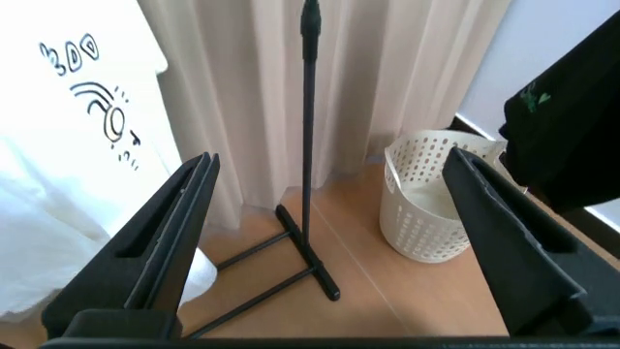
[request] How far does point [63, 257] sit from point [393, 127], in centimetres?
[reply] 125.0cm
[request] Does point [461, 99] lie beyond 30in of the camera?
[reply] yes
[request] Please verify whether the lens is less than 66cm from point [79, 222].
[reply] yes
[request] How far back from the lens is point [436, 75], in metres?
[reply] 1.217m
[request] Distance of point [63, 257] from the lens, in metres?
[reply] 0.249m
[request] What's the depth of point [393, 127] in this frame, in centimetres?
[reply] 133.7cm
